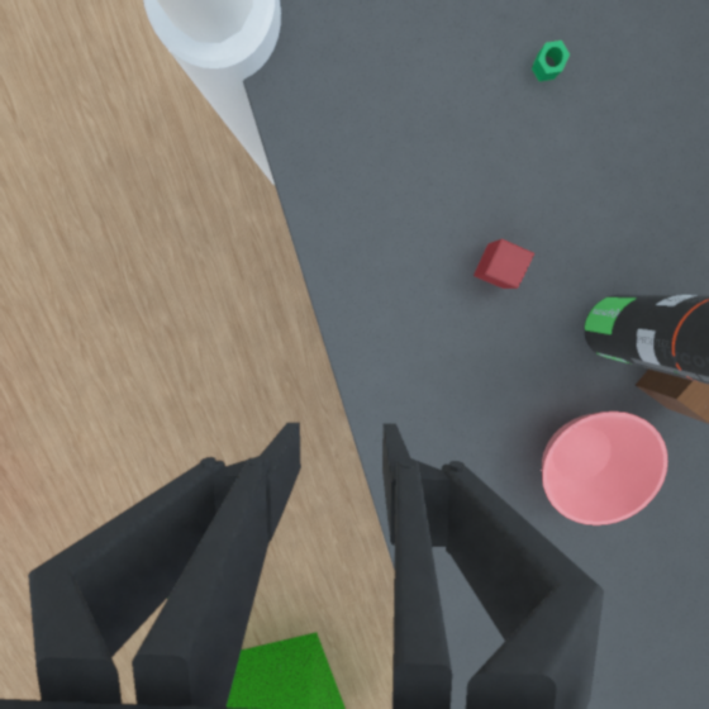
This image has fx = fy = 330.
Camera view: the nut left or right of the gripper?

right

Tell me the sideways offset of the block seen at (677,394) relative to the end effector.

right: 25.1 centimeters

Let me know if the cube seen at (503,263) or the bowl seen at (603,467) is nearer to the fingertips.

the cube

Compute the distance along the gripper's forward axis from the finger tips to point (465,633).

approx. 16.2 centimeters

